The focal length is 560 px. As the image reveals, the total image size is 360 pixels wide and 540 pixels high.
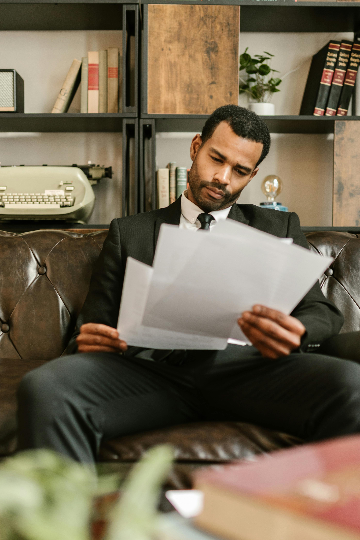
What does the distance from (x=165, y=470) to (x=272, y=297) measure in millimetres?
733

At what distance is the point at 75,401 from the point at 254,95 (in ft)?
6.01

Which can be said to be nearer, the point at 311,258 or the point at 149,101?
the point at 311,258

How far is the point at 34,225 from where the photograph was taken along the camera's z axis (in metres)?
2.37

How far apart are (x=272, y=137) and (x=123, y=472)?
190 centimetres

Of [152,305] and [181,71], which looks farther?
[181,71]

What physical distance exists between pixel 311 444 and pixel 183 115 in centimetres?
158

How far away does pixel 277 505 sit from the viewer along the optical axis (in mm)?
397

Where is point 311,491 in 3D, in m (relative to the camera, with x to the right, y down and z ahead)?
(0.10, 0.17, 0.41)

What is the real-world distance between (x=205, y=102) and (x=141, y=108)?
0.26 meters

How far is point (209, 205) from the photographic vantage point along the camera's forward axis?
5.43ft

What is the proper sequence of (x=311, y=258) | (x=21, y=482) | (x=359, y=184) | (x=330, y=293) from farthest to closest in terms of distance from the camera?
(x=359, y=184)
(x=330, y=293)
(x=311, y=258)
(x=21, y=482)

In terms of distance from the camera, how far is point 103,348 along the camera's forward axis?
1300 millimetres

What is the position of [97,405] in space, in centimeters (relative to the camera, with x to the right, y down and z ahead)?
(-17, 28, 115)

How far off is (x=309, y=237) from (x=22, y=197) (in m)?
1.15

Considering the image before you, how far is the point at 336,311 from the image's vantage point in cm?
148

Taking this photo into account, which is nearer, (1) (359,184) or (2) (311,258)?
(2) (311,258)

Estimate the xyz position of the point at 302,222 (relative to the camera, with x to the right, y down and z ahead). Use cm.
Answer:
(58, -22, 261)

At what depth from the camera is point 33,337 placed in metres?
1.74

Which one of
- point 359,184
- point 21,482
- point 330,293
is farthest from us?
point 359,184

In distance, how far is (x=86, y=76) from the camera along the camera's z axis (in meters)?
2.46

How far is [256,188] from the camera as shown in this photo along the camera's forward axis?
8.48ft

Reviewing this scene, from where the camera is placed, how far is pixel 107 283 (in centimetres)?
154
